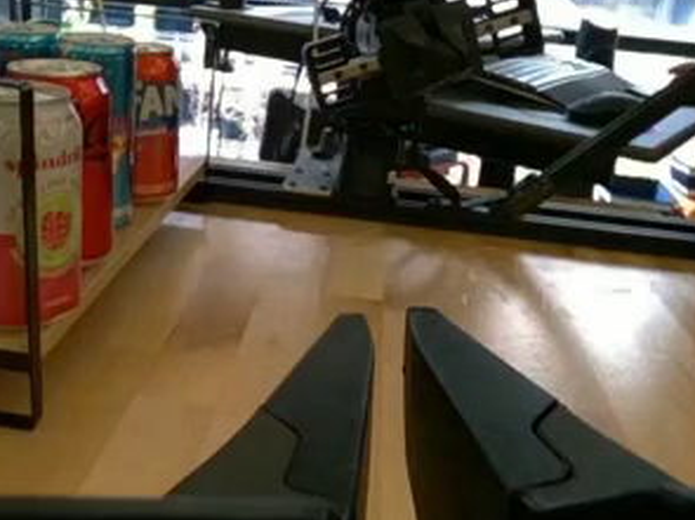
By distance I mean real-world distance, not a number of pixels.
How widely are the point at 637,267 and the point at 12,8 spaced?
2.88 m

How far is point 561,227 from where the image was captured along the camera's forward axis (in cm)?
76.1

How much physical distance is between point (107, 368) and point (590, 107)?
2.548 ft

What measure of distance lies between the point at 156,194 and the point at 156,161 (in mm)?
27

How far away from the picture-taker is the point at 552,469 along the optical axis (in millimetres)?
64

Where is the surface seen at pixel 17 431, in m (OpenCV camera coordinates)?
(-0.170, 0.088, 0.387)

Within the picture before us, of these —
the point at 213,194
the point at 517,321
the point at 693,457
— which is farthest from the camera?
the point at 213,194

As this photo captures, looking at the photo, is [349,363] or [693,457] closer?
[349,363]

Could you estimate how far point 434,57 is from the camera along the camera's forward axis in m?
0.55

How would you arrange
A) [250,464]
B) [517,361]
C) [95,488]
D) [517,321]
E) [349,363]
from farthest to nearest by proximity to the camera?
1. [517,321]
2. [517,361]
3. [95,488]
4. [349,363]
5. [250,464]

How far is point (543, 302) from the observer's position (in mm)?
626

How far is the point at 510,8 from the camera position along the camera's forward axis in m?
0.58

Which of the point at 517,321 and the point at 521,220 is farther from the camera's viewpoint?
the point at 521,220

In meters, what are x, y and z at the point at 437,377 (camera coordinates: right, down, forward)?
(0.009, 0.012, 0.084)

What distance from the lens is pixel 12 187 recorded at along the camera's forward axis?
1.144 ft

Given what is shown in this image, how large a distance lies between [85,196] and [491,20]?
333mm

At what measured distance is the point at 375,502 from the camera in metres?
0.38

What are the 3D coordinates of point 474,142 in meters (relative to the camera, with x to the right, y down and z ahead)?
(0.162, -0.153, 0.985)

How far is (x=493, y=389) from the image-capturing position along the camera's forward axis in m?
0.08

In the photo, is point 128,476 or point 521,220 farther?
point 521,220

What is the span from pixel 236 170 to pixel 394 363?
722 millimetres

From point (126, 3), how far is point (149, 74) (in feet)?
9.72

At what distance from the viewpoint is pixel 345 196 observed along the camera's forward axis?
0.76 metres
